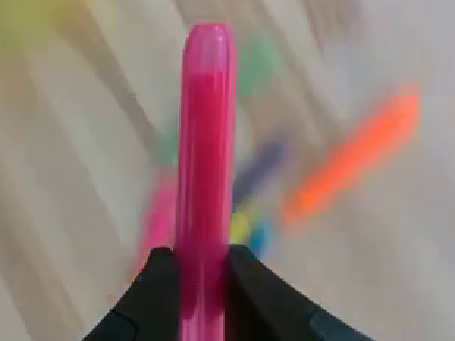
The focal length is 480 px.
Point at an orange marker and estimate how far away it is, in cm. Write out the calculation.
Pixel: (386, 131)
Endpoints: (289, 225), (418, 100)
Size in the image = sqrt((418 - 289)^2 + (225 - 100)^2) = 180 px
True size ≈ 9.1 cm
Distance = focal length * true size / size in the image = 480 * 9.1 / 180 = 24.3 cm
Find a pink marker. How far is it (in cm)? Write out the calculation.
Pixel: (206, 112)
Endpoints: (177, 213), (230, 215)
Size in the image = sqrt((230 - 177)^2 + (215 - 213)^2) = 53 px
True size ≈ 1.0 cm
Distance = focal length * true size / size in the image = 480 * 1.0 / 53 = 9.1 cm
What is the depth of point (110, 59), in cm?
28.2
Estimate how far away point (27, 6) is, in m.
0.290
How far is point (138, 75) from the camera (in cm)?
27.7
